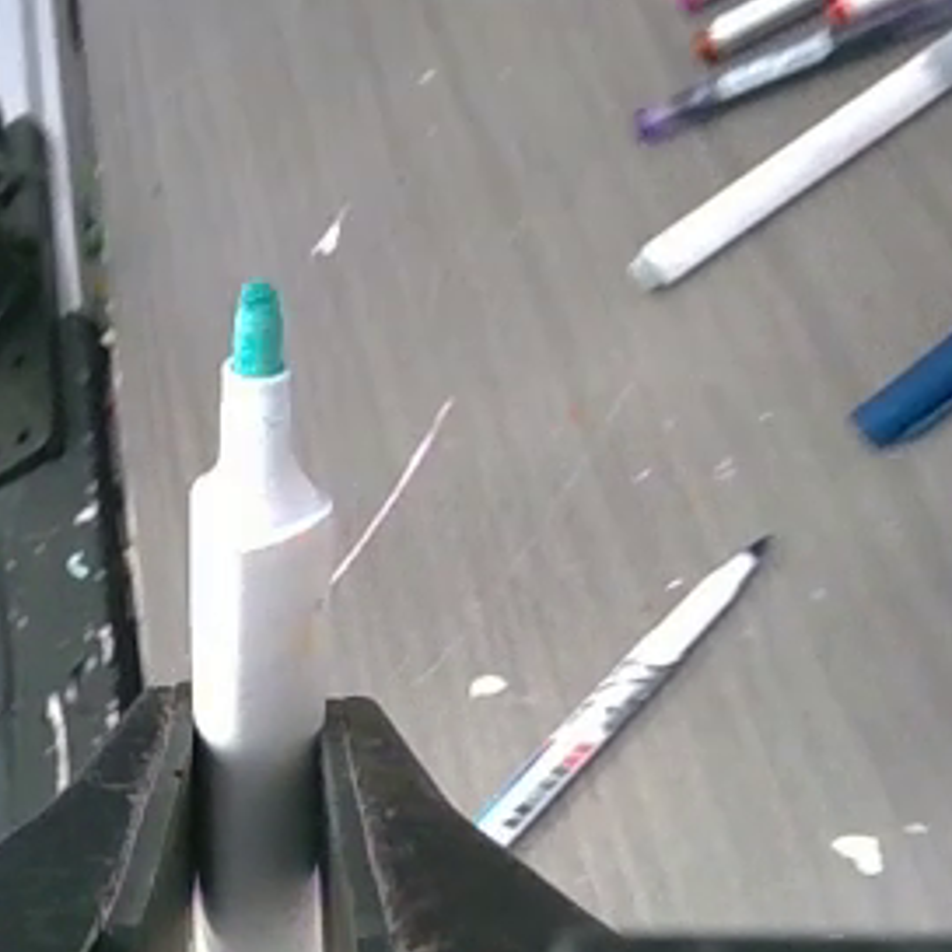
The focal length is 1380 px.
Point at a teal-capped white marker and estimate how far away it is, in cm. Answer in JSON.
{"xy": [264, 526], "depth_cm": 11.8}
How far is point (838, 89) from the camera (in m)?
0.389
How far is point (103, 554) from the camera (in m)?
0.491
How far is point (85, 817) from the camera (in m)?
0.104
